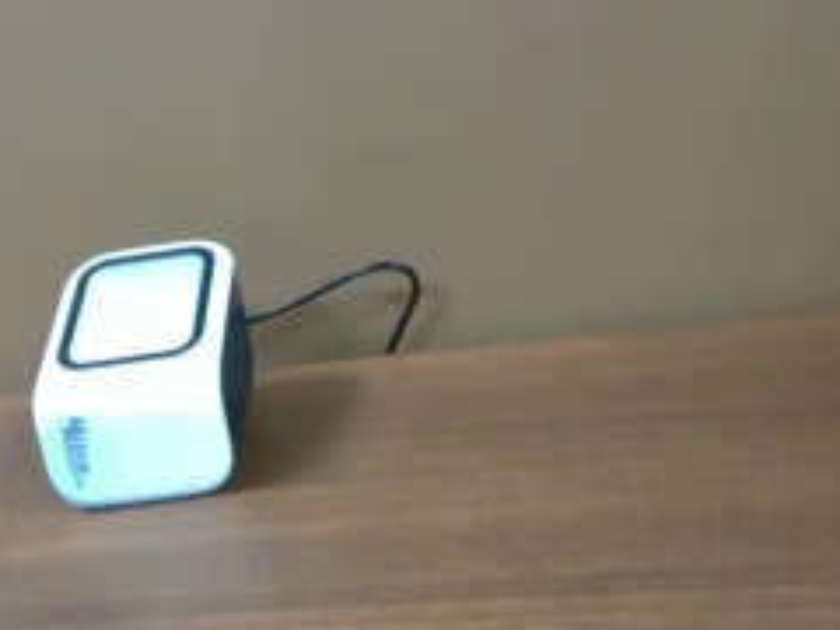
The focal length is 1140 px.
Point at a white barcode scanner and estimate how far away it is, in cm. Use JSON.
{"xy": [152, 362], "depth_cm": 52.1}
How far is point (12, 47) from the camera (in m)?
0.607
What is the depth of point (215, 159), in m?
0.624
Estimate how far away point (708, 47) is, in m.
0.574
